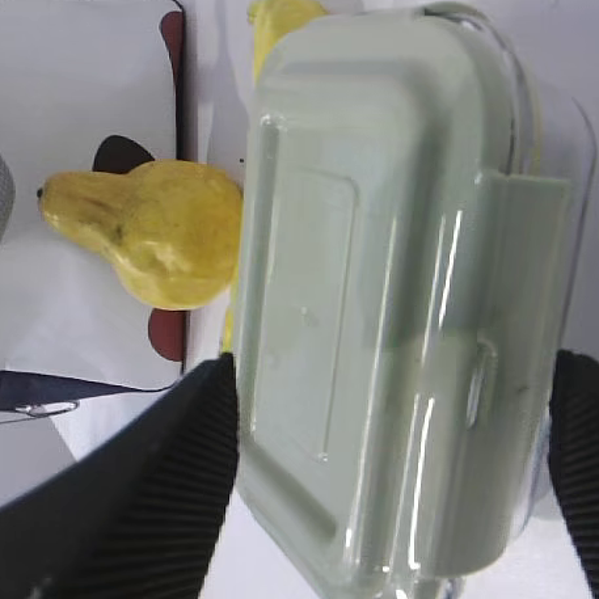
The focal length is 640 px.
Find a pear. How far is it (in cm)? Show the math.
Pixel: (164, 222)
Opposite edges: (140, 165), (140, 299)
Size in the image = 299 − 165 = 134 px
Actual size ≈ 6.3 cm
Depth = focal length × actual size / size in the image = 640 × 6.3 / 134 = 30.1 cm
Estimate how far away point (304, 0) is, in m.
0.246
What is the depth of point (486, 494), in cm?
13.8
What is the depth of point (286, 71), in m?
0.169
